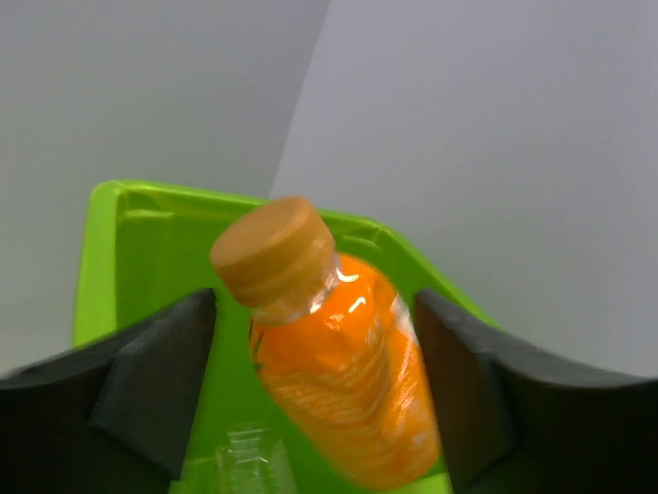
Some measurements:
Measured in 3D, the distance from the surface at (462, 343) to the bin near (143, 269) is 31 cm.
The range from the camera to the surface at (218, 120) is 51 cm.
The distance of the surface at (396, 364) from the surface at (416, 281) is about 26 cm.
The camera sees the bin near (143, 269) at a depth of 34 cm.
The surface at (416, 281) sits 40 cm from the camera.
The depth of the surface at (364, 58) is 51 cm.
In this image, the depth of the surface at (497, 67) is roughly 42 cm.
